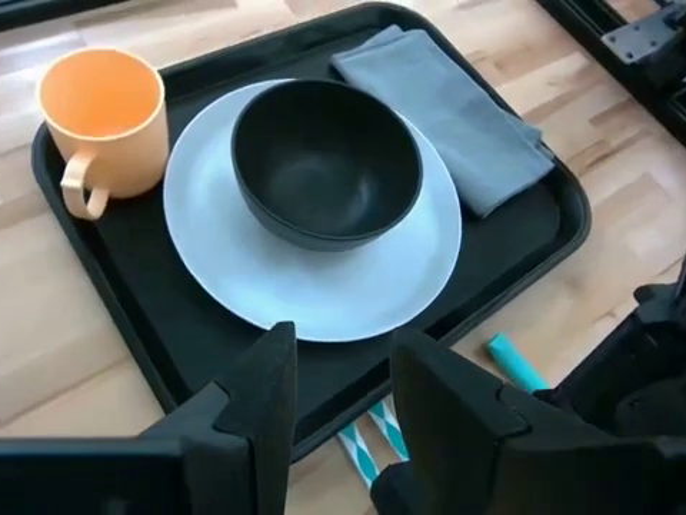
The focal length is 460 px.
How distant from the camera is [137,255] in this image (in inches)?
14.28

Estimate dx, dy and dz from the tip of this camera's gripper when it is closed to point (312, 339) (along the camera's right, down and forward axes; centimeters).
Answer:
(-2.5, 4.4, 24.8)

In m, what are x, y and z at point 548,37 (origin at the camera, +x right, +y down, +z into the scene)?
(0.266, -0.287, 0.629)

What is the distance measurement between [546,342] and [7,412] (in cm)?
43.7

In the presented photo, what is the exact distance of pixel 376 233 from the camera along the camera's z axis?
34.2 cm

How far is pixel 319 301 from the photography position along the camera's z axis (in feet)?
1.250

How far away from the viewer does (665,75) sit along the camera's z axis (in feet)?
1.961

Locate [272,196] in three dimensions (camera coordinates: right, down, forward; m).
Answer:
(-0.062, -0.053, 0.399)

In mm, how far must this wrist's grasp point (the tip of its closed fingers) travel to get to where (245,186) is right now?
243

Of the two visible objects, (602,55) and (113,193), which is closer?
(113,193)

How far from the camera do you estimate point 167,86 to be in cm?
42.8

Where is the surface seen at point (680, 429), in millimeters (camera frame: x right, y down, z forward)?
(119, 61, 172)

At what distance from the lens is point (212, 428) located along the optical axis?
0.059m

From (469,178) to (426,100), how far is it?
0.101m

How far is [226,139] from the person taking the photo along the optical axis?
1.368 ft

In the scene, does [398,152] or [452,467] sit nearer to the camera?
[452,467]

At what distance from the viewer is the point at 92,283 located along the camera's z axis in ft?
1.134

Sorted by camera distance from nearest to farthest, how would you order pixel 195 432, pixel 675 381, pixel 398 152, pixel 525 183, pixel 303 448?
1. pixel 195 432
2. pixel 675 381
3. pixel 303 448
4. pixel 398 152
5. pixel 525 183

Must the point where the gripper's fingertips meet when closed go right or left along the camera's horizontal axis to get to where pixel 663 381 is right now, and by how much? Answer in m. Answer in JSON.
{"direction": "right", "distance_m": 0.125}

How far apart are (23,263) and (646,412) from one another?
0.399 metres

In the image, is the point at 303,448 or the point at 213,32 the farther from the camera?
the point at 213,32

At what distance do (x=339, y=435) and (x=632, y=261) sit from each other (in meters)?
0.363

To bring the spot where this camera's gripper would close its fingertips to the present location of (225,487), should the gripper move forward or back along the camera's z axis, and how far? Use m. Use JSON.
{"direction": "back", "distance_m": 0.066}

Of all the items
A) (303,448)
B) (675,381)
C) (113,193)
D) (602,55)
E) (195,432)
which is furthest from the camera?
(602,55)

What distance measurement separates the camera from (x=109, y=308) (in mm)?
325

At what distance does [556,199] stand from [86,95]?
1.493 feet

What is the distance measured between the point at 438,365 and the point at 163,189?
13.32 inches
